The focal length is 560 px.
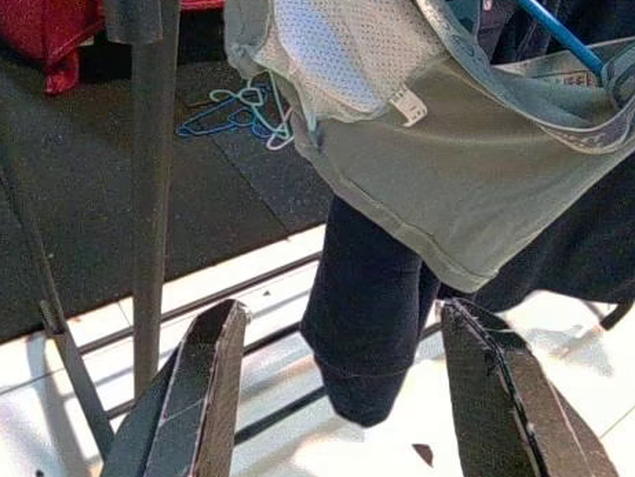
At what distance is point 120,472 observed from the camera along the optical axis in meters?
0.068

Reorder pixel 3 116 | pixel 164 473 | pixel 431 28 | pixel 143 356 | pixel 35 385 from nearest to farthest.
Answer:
pixel 164 473
pixel 431 28
pixel 143 356
pixel 3 116
pixel 35 385

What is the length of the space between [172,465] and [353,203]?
0.367 metres

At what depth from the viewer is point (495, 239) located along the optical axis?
36.6 cm

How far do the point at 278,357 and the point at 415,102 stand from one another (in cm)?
70.8

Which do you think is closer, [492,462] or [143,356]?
[492,462]

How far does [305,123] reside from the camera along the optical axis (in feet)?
1.320

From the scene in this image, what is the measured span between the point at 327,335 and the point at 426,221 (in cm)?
21.4

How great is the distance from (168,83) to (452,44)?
134 mm

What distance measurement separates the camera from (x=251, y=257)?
1.108m

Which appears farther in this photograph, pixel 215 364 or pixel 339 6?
pixel 339 6

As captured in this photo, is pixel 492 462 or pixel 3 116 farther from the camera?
pixel 3 116

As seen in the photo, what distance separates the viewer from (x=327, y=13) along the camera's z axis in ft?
1.040

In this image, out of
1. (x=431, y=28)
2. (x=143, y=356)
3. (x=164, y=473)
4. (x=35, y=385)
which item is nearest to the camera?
(x=164, y=473)

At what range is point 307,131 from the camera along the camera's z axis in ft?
1.355

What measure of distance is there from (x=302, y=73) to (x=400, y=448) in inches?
28.01

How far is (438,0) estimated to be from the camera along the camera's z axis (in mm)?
271

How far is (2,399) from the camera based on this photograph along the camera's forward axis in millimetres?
809

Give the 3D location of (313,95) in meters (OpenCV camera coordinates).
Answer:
(-0.003, -0.093, 0.363)

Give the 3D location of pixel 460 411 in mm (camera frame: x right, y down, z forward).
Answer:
(25, 30, 96)

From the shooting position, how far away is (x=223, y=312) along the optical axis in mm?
96

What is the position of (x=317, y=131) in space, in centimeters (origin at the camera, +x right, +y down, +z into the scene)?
(0.0, -7.8, 40.6)

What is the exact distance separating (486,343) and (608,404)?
112.4 cm
